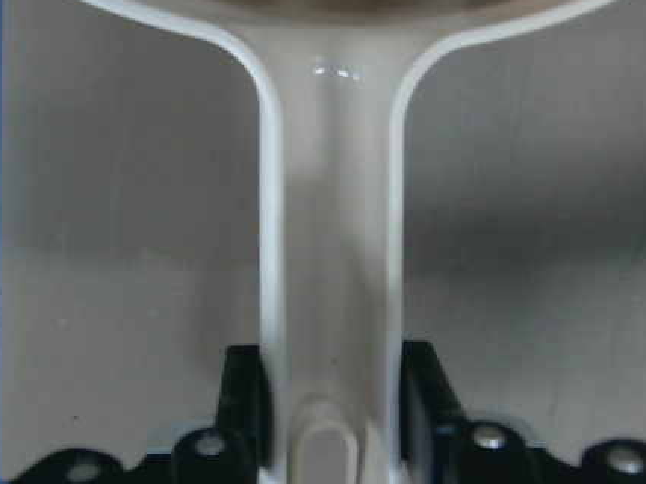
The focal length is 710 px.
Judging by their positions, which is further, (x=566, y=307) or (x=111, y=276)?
(x=566, y=307)

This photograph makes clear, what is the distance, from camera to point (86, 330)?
0.716 ft

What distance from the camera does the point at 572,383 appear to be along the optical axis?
0.813ft

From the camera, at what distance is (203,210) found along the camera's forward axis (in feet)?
0.702

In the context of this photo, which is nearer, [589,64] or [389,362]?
[389,362]

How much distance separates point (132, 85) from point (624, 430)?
0.202 m

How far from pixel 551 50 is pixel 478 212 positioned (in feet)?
0.177

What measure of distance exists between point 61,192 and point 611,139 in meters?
0.171

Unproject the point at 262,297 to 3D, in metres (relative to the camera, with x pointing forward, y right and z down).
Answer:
(0.149, -0.013, 0.012)

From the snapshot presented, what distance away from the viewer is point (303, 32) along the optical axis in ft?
0.494

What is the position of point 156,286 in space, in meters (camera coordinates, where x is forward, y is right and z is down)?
(0.218, -0.052, 0.014)

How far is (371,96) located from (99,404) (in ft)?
0.455

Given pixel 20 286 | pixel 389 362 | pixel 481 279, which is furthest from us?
pixel 481 279

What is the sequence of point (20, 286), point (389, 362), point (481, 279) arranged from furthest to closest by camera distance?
point (481, 279) > point (20, 286) > point (389, 362)

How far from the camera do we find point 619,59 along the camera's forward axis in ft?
0.726

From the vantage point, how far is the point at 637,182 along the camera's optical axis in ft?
0.763

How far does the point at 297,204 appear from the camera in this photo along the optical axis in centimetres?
15.0

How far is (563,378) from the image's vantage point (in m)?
0.247

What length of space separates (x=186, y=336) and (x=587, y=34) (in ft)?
0.508

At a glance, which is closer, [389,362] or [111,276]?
[389,362]

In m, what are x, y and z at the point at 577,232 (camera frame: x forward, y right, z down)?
(0.234, 0.082, -0.003)

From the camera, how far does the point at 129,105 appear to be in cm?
20.3

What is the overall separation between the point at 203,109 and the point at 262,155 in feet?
0.210
